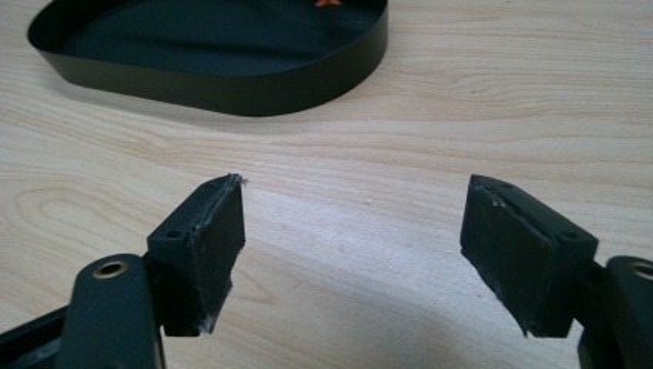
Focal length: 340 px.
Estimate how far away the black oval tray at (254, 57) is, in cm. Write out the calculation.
True size ≈ 23.9 cm
Edge pixels: (46, 58), (381, 58)
Size in the image = 381 - 46 = 335 px
Distance = focal length * true size / size in the image = 340 * 23.9 / 335 = 24.3 cm
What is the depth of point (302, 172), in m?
0.17
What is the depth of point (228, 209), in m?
0.09
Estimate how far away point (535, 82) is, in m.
0.19
